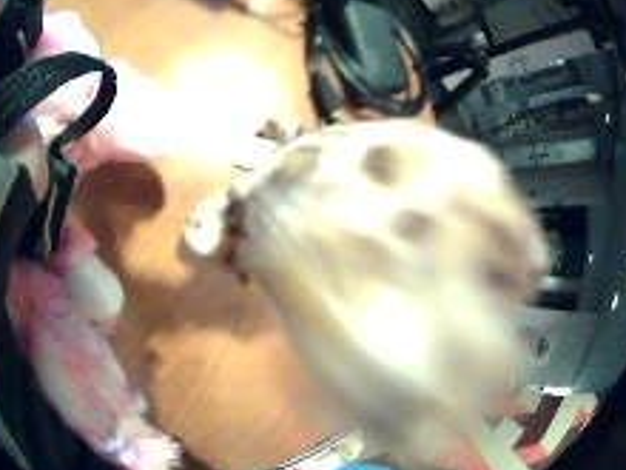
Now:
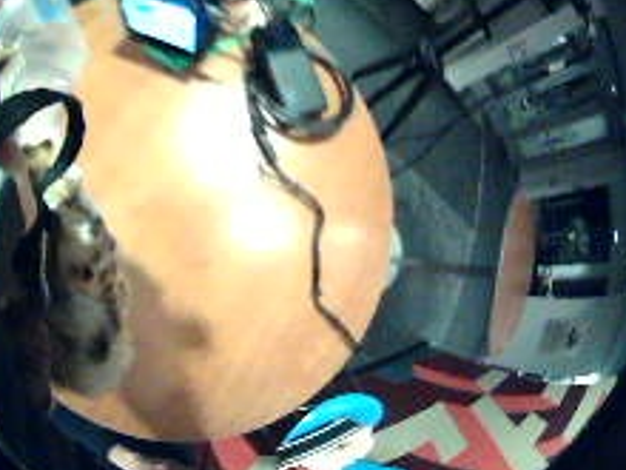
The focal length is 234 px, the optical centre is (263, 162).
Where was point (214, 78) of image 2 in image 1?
[261, 14]
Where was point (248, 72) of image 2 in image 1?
[312, 17]
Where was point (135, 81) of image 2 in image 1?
[138, 0]
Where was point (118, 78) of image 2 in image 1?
out of view
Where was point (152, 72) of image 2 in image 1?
out of view
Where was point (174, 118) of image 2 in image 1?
[198, 59]
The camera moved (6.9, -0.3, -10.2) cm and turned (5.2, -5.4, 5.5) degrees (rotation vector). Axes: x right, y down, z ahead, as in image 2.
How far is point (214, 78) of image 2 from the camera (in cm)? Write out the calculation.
In image 1: (261, 14)
Lens distortion: too large to triangulate
Depth by eye ≈ 29.5 cm
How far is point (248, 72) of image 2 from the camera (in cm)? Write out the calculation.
In image 1: (312, 17)
Lens distortion: too large to triangulate
Depth by eye ≈ 30.4 cm
